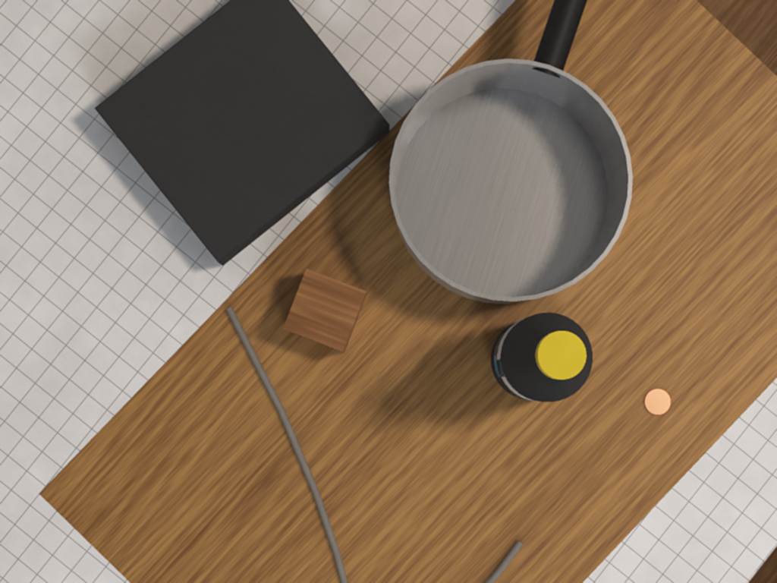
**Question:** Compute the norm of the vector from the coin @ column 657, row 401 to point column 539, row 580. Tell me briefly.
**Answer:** The coin @ column 657, row 401 and point column 539, row 580 are 0.16 m apart.

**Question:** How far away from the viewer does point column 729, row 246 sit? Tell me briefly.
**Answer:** Point column 729, row 246 sits 1.31 m from the camera.

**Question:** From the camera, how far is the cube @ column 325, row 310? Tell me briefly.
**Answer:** The estimated depth of the cube @ column 325, row 310 from the camera is 1.26 m.

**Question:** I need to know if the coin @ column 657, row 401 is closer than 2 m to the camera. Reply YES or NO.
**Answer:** YES

